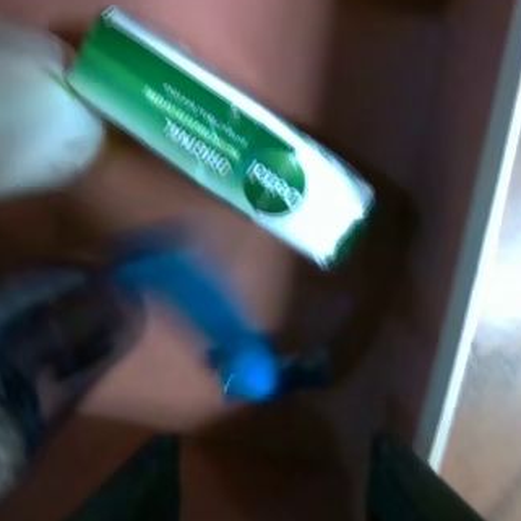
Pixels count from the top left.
Question: Figure out the length of the green soap packet at (236, 148).
Answer: 9 centimetres

Question: Does the green soap packet at (236, 148) measure wider than 6 centimetres across? Write 1 for yes and 0 for no.
Answer: 0

Question: What's the range from the camera to the green soap packet at (236, 148)?
Answer: 15 centimetres

